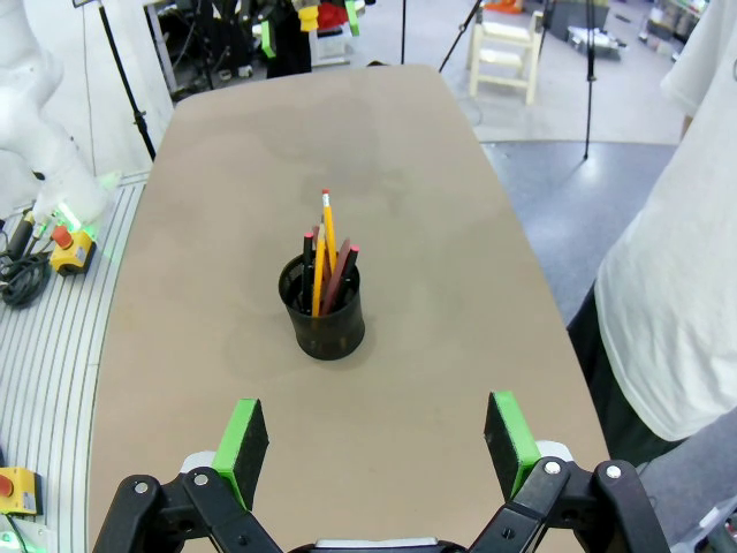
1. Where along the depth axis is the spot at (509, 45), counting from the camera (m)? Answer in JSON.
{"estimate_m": 2.828}
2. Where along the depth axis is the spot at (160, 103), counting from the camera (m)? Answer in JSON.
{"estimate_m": 1.695}
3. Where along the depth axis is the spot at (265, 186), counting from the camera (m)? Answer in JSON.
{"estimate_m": 0.645}
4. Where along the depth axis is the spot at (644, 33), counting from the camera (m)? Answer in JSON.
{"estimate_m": 3.337}
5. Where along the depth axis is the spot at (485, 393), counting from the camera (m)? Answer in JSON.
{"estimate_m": 0.441}
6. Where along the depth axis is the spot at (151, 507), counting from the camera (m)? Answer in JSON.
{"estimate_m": 0.083}
